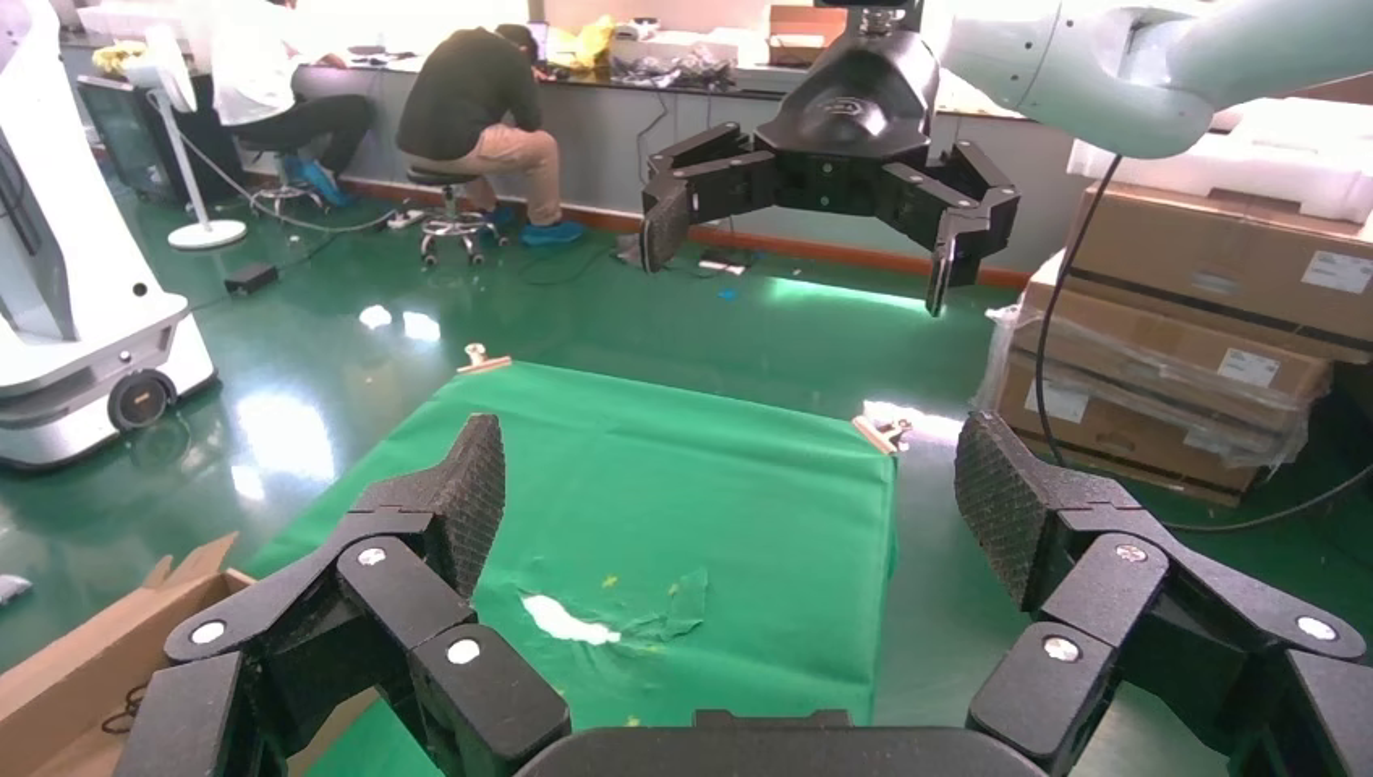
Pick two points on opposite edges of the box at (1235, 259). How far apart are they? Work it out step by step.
Actual size ≈ 31.5 cm
Edges: (1216, 328), (1253, 196)
Size in pixels = sqrt((1253 - 1216)^2 + (328 - 196)^2) = 137 px
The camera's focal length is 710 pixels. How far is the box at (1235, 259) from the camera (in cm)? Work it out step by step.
Depth = focal length * actual size / size in pixels = 710 * 31.5 / 137 = 163.2 cm
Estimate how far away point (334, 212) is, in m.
3.535
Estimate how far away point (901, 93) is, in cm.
33.2
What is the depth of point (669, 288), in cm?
291.2
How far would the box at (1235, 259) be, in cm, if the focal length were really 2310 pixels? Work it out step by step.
Depth = focal length * actual size / size in pixels = 2310 * 31.5 / 137 = 531.1 cm
